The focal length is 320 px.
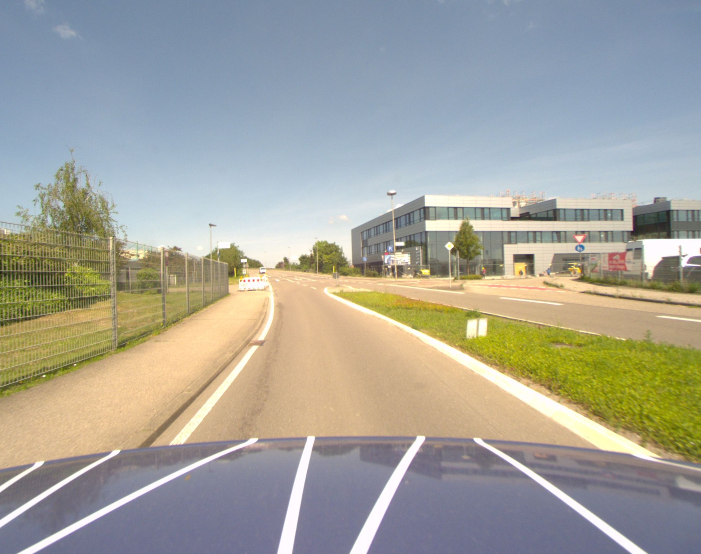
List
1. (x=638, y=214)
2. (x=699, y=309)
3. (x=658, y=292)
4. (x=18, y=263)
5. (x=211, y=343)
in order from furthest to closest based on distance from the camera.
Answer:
(x=638, y=214), (x=658, y=292), (x=699, y=309), (x=18, y=263), (x=211, y=343)

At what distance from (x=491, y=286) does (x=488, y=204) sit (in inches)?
1692

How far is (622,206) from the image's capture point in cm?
7208

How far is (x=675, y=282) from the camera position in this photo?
51.5ft

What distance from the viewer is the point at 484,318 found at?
34.1 ft

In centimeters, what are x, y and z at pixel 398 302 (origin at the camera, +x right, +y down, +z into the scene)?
(197, 109, 1446)

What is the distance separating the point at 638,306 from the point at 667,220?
8487 centimetres

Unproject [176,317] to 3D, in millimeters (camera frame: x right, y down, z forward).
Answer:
(-5973, 1401, 10433)

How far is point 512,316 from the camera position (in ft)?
37.5

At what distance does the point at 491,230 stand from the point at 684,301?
52.4m

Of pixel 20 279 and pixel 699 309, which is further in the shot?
pixel 699 309

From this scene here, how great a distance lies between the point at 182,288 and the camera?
9616 mm

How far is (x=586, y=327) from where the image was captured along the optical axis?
361 inches

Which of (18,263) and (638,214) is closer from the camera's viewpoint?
(18,263)

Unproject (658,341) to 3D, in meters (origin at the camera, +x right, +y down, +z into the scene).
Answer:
(6.30, 1.33, 7.61)

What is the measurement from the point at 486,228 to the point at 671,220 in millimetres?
43871

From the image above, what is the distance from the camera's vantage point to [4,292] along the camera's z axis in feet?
22.5

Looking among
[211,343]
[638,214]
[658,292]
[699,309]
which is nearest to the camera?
[211,343]

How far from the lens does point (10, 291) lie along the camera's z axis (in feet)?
23.5

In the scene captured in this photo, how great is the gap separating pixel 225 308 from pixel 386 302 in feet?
23.1

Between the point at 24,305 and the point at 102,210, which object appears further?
the point at 102,210

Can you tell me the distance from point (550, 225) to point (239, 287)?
6061 centimetres

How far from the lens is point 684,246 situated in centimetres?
1926
